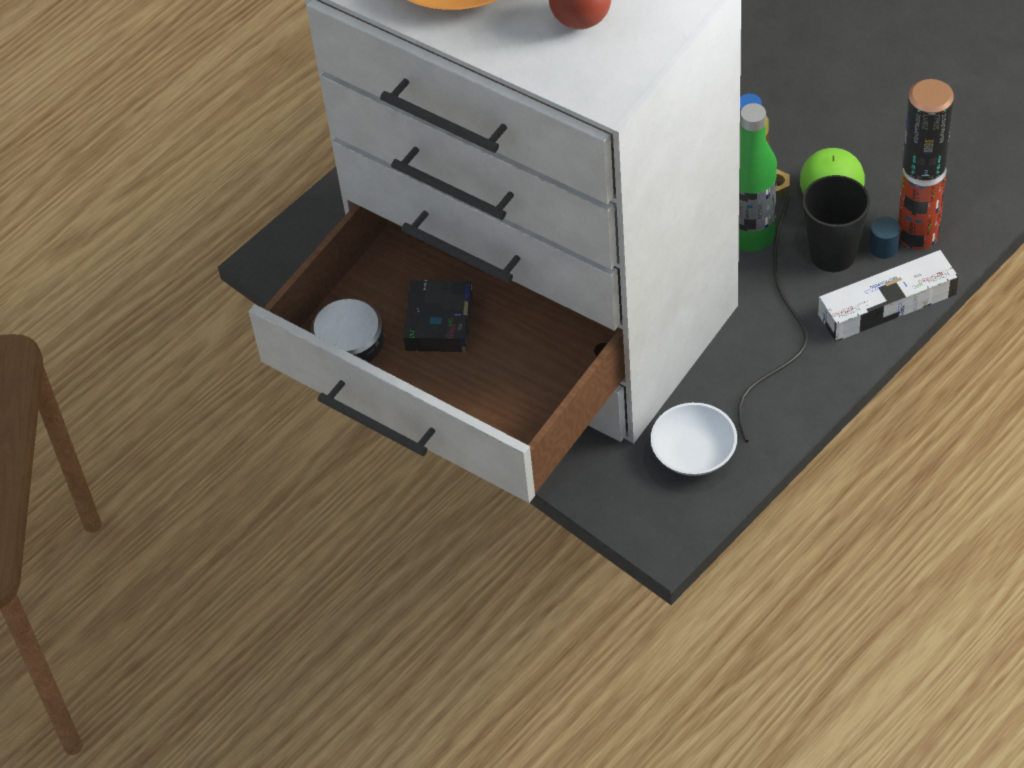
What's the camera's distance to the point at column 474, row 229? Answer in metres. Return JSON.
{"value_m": 2.88}
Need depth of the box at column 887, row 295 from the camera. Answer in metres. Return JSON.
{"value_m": 3.11}
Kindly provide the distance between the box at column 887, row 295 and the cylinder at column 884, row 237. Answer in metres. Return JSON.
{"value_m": 0.09}
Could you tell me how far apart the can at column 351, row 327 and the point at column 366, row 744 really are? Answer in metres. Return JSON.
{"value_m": 0.87}
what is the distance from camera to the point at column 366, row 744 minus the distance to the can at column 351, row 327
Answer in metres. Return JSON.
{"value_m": 0.64}
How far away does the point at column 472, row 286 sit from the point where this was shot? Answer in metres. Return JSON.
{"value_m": 3.06}
